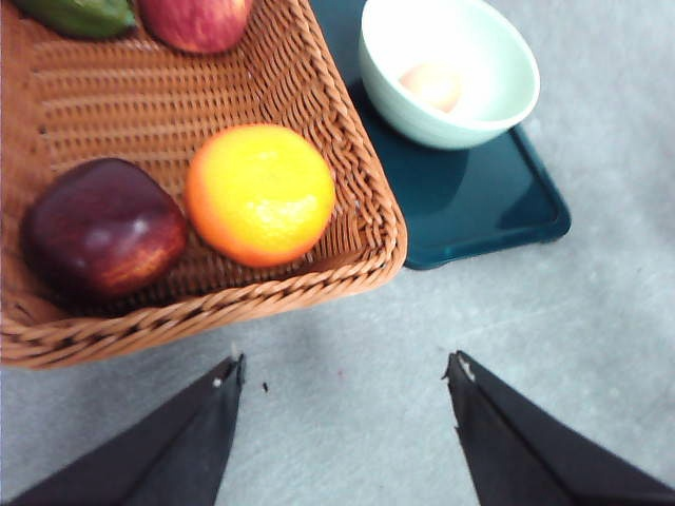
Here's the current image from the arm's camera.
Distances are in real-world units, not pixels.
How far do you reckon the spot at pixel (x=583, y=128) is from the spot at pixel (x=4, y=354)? I'd say 47 centimetres.
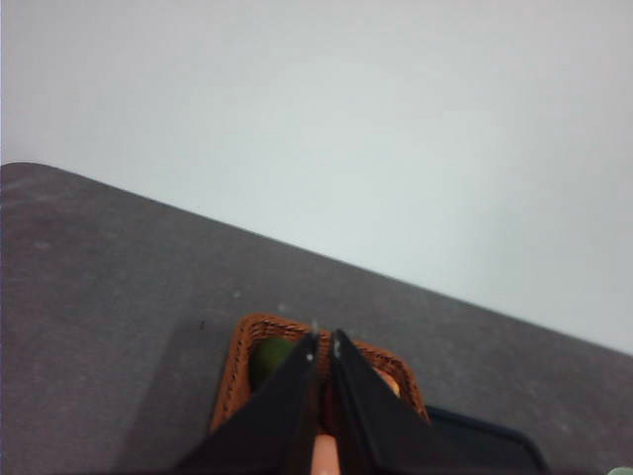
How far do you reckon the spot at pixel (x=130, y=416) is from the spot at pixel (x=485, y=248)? I'd say 64 centimetres.
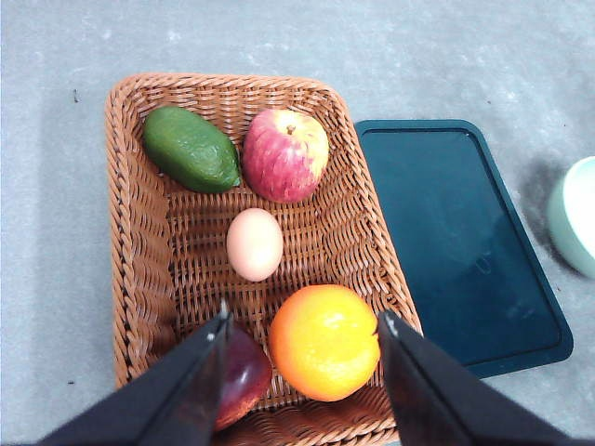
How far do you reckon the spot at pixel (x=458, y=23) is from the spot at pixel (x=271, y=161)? I'd say 43 centimetres.
